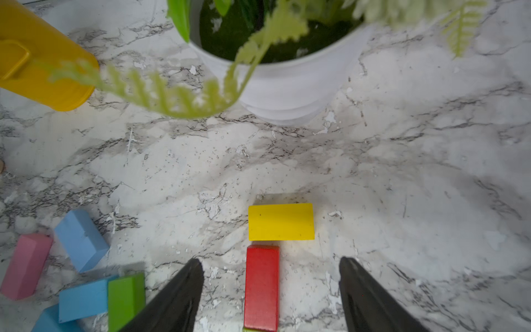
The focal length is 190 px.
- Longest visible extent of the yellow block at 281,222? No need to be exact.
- 6 centimeters
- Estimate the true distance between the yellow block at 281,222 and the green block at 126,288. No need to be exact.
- 17 centimeters
